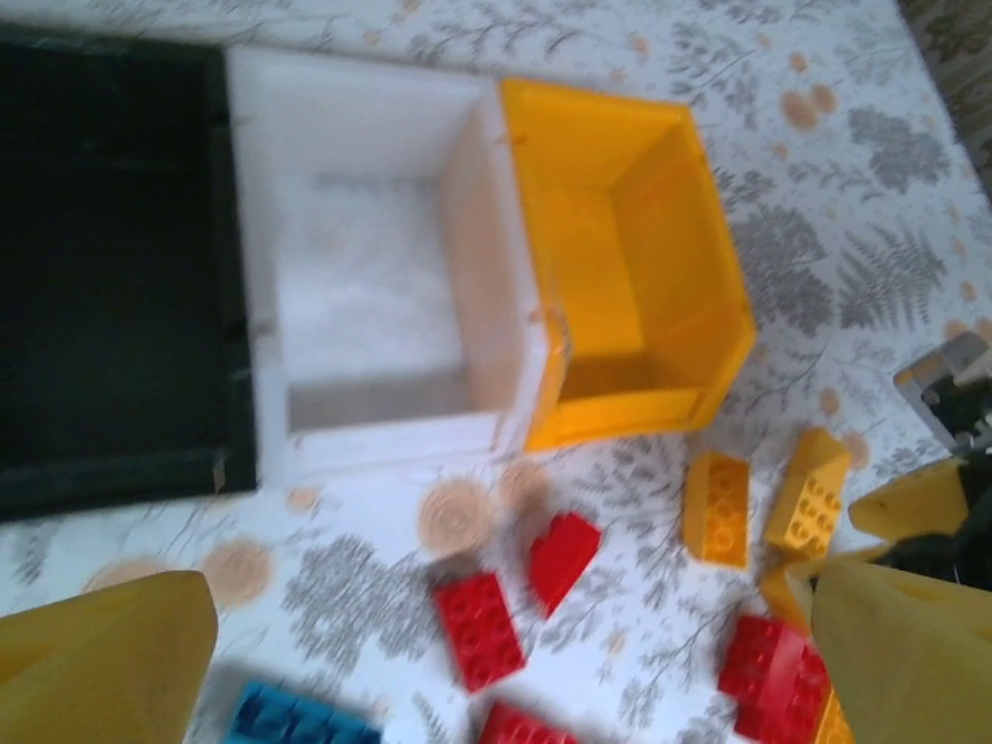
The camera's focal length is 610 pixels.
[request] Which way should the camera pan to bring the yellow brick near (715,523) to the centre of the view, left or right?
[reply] Right.
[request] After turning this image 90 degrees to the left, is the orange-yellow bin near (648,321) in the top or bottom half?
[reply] Top.
